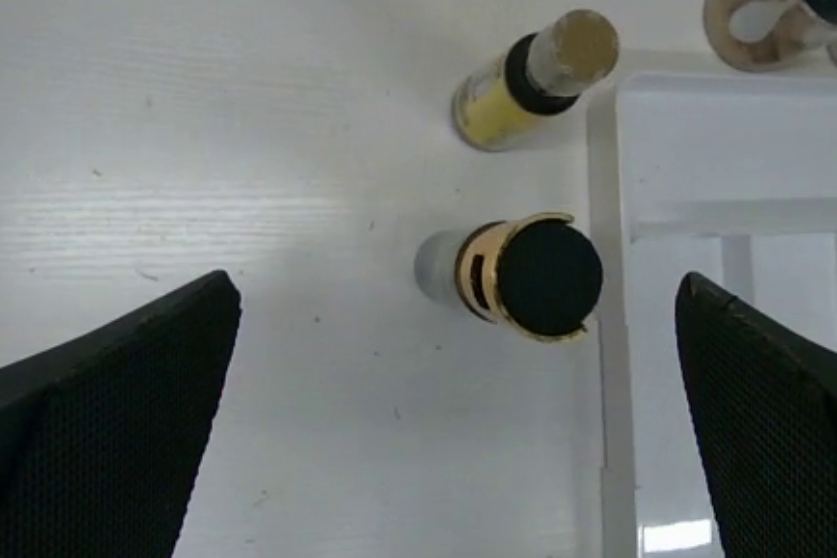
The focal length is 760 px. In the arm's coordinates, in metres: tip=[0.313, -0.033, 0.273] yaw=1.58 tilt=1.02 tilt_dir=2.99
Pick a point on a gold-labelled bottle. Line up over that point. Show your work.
Gold-labelled bottle: at (540, 78)
Going straight down, the gripper lands at: (349, 281)
Offset right in the picture ≈ 0.063 m
Offset up in the picture ≈ 0.079 m
Picture right, in the arm's axes = (cos(yaw), sin(yaw)) = (cos(1.58), sin(1.58)) = (-0.009, 1.000)
Picture up, in the arm's axes = (-sin(yaw), cos(yaw)) = (-1.000, -0.009)
Move = offset right × picture right + offset up × picture up = 0.063 × (-0.009, 1.000) + 0.079 × (-1.000, -0.009) = (-0.080, 0.062) m
New position = tip + move = (0.313, -0.033) + (-0.080, 0.062) = (0.233, 0.029) m
Length of the move = √((-0.080)² + 0.062²) = 0.101 m
Lined up to begin with (within 0.02 m)? 0.101 ≥ 0.02, so no
